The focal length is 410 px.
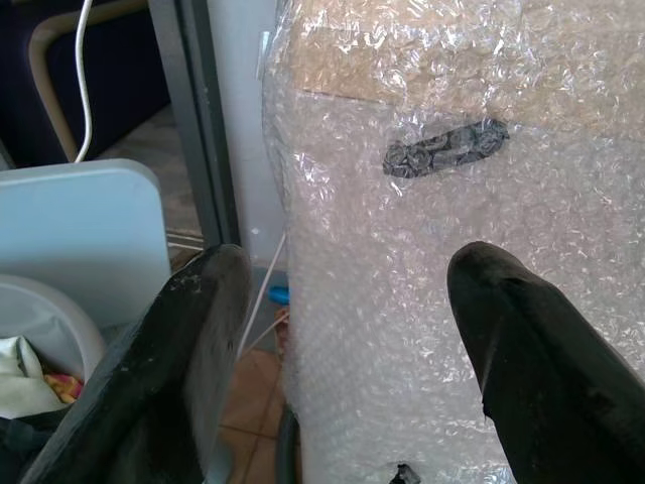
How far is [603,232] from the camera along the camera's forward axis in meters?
0.165

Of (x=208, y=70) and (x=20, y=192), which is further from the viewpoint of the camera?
(x=208, y=70)

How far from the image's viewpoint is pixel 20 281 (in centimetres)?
36.1

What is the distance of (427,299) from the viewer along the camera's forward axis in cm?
20.3

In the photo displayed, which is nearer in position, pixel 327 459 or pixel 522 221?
pixel 522 221

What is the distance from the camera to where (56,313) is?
13.95 inches

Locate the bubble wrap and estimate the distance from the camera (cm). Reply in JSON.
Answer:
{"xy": [403, 252], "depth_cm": 19.4}

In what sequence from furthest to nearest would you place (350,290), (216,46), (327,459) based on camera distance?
1. (216,46)
2. (327,459)
3. (350,290)

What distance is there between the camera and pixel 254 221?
3.175 ft

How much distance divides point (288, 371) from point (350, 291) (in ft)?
0.520

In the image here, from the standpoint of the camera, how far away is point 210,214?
933 millimetres

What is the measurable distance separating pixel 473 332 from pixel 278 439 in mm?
882

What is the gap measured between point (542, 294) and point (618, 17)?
11.8 centimetres

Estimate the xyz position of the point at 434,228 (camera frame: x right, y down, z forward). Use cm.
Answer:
(4.9, -0.6, 18.3)

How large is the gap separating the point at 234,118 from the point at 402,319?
2.382 feet

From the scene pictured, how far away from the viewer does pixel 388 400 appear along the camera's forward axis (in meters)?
0.250

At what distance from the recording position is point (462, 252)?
0.100 metres

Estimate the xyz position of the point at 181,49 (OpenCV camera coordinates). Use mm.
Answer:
(-260, -348, 733)
